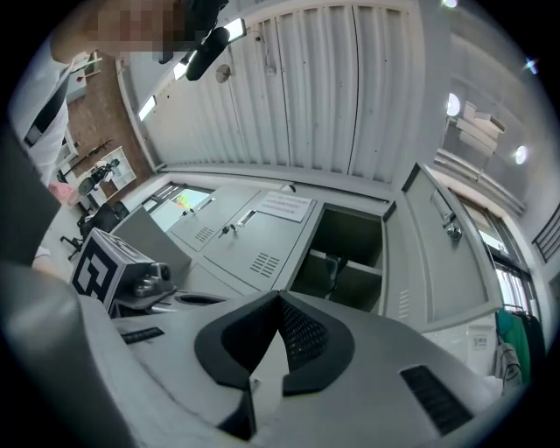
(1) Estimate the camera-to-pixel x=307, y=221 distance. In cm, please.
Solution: 46 cm
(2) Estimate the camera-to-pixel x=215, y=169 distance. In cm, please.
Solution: 203 cm
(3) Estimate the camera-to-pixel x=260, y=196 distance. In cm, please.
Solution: 61 cm
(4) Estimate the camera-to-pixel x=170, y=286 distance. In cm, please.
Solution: 12 cm
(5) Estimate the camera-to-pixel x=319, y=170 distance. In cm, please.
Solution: 150 cm
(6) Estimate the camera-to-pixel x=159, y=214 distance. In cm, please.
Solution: 203 cm
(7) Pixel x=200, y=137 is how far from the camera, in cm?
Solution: 193 cm
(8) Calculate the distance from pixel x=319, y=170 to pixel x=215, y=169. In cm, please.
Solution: 168 cm
